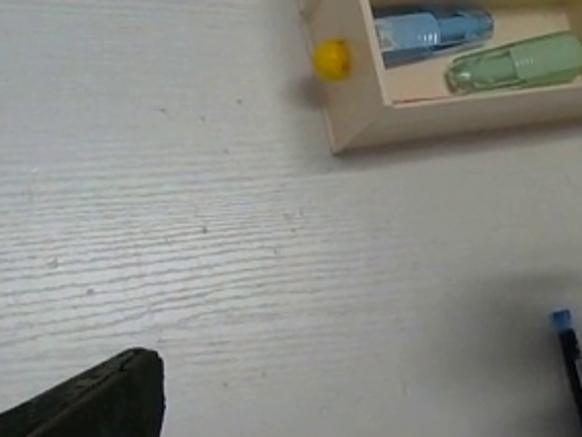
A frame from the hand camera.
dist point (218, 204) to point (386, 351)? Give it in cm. approx. 11.0cm
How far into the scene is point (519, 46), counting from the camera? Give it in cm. approx. 44.2cm
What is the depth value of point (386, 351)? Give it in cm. approx. 40.1cm
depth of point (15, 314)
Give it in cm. approx. 36.1cm
